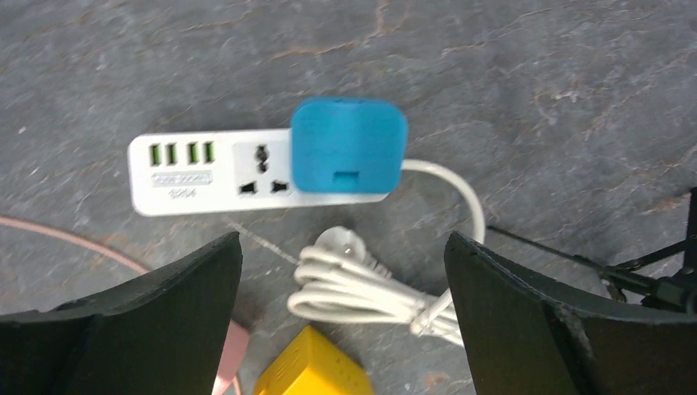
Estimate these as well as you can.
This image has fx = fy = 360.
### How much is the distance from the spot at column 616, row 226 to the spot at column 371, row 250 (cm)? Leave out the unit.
20.4

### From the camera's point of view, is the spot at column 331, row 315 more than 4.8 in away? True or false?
true

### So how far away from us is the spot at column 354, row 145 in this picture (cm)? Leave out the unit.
19.9

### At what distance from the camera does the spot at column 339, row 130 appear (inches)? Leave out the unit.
7.6

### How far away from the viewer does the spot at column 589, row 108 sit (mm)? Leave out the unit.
278

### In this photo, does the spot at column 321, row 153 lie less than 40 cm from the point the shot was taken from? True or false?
true

